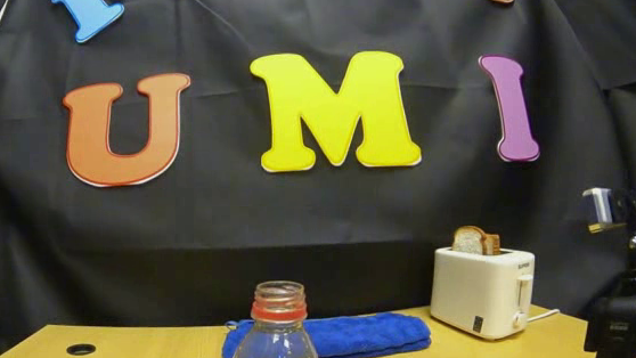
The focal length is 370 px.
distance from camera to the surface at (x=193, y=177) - 674 millimetres
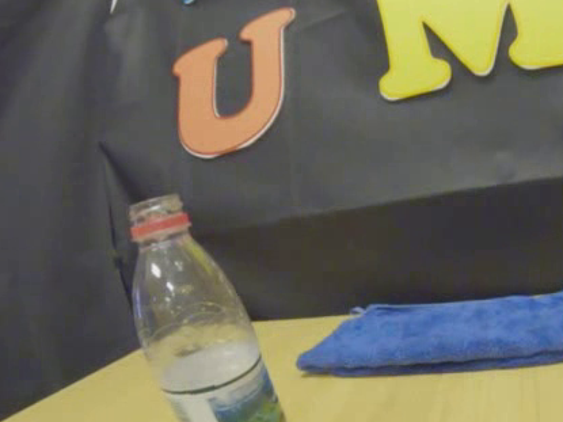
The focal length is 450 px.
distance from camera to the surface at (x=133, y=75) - 970 millimetres
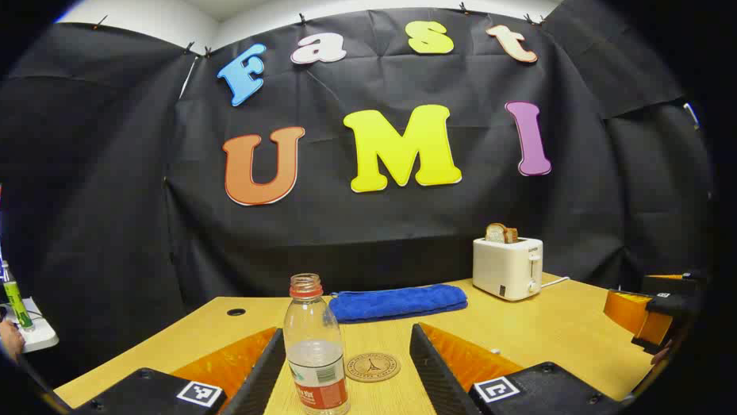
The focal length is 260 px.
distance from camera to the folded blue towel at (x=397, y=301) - 535 millimetres
